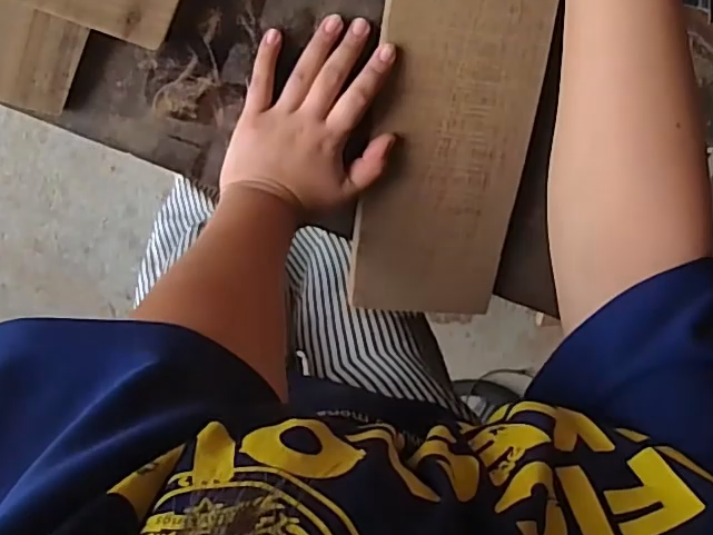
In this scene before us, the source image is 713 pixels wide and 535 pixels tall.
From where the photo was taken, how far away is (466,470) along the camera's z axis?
23.6 cm

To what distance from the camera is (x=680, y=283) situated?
0.291 metres

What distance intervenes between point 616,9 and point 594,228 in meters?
0.105

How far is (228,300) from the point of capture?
12.64 inches

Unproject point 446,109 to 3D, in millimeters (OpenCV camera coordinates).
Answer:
(66, -117, 493)

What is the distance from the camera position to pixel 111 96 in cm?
47.2

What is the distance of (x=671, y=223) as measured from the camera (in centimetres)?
29.3

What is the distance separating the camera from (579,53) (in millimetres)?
303

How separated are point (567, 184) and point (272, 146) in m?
0.224

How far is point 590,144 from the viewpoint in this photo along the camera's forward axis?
308mm

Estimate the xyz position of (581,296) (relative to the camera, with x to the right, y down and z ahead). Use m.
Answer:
(0.113, 0.015, 0.332)

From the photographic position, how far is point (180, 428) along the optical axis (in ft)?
0.719

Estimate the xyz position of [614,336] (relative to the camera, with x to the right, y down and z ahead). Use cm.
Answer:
(12.0, 3.3, 30.4)

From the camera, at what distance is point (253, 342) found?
31.3 cm
